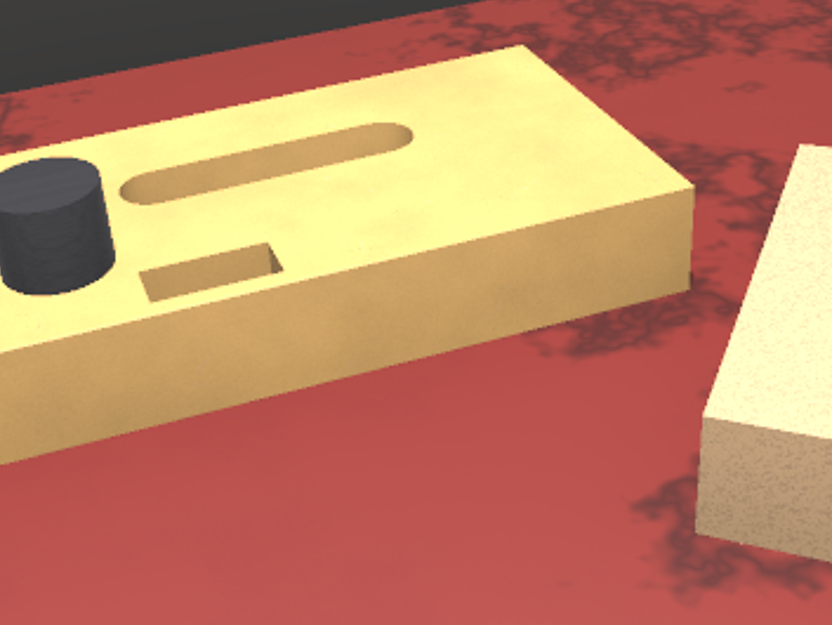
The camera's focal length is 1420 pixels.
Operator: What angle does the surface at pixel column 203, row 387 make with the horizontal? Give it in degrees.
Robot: 90
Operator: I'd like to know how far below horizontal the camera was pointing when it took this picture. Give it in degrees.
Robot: 33
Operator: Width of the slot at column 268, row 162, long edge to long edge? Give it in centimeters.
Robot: 2.2
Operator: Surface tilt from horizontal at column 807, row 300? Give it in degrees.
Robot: 0
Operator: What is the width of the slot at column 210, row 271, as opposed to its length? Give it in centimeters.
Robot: 1.7
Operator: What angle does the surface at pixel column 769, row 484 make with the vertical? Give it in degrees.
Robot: 0
